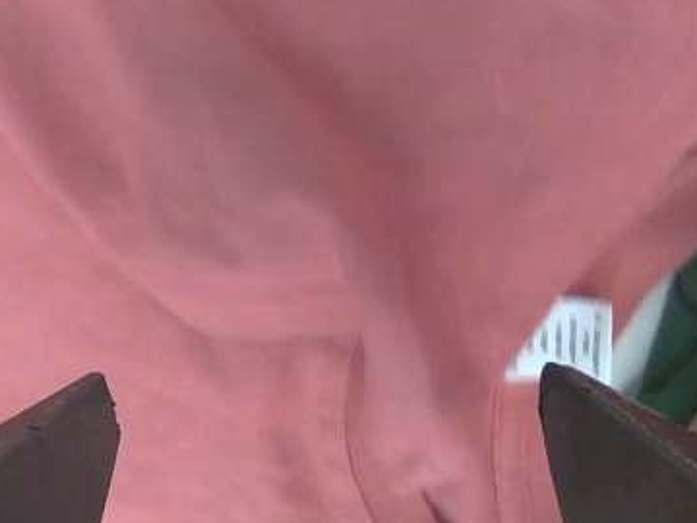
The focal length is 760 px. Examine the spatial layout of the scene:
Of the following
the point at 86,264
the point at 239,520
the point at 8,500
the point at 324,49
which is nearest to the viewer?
the point at 8,500

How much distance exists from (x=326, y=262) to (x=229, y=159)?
40 millimetres

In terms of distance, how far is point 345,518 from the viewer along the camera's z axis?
25.1 cm

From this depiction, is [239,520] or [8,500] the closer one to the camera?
[8,500]

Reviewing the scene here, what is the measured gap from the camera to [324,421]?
0.787 feet

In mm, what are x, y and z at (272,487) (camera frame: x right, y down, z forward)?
(-26, 75, 248)

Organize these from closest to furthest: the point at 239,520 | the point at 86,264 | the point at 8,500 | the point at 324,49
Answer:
the point at 8,500
the point at 324,49
the point at 86,264
the point at 239,520

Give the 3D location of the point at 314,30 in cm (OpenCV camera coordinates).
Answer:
(-0.9, -6.1, 20.2)

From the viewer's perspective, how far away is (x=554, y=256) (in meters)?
0.22

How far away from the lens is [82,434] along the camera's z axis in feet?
0.42

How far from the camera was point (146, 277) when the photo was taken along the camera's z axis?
22.6cm

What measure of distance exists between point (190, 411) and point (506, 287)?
106 mm

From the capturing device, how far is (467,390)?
235 millimetres

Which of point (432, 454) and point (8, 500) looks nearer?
point (8, 500)

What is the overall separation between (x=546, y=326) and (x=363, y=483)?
7.9 centimetres

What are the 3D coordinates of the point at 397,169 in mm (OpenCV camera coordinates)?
(14, -26, 213)

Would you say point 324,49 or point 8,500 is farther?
point 324,49

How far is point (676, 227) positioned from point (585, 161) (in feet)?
0.11

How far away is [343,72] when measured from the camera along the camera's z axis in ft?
0.67

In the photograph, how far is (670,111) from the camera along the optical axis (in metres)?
0.21

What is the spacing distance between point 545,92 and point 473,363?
8.2cm

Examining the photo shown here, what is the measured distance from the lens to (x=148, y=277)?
0.740ft

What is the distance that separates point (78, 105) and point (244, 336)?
8.2 centimetres
